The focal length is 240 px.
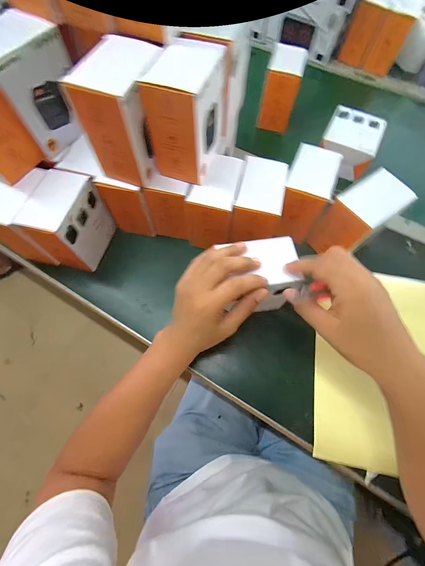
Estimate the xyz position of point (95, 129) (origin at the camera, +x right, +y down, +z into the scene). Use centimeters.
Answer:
(-13.0, -17.0, 26.2)

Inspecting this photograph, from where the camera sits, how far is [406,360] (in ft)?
0.669

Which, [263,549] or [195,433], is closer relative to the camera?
[263,549]

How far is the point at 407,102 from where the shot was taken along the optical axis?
2.002 ft

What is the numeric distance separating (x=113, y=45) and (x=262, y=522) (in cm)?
55.9

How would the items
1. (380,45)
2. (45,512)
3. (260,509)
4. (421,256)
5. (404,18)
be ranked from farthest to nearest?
(380,45) → (404,18) → (421,256) → (260,509) → (45,512)

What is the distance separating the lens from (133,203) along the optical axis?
35.5 centimetres

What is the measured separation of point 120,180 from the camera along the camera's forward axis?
1.068ft

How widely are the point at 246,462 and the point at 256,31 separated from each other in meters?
1.008

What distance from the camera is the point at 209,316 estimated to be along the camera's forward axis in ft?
0.835

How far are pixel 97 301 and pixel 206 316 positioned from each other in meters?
0.242

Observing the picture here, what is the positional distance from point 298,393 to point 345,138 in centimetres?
47.8

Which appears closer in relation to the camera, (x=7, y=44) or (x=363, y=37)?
(x=7, y=44)

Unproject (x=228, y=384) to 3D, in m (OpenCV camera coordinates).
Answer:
(0.024, 0.153, 0.356)

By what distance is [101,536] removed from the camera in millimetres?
214

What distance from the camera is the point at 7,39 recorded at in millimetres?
257

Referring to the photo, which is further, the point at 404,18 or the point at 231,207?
the point at 404,18

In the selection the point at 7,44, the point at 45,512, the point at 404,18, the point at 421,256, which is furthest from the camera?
the point at 404,18

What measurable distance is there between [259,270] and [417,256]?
0.340 m

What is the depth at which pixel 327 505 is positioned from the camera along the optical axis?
1.278 ft

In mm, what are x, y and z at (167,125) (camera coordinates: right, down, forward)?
(-51, -177, 266)

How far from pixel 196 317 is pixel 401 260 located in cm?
41.1

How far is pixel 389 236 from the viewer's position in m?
0.431
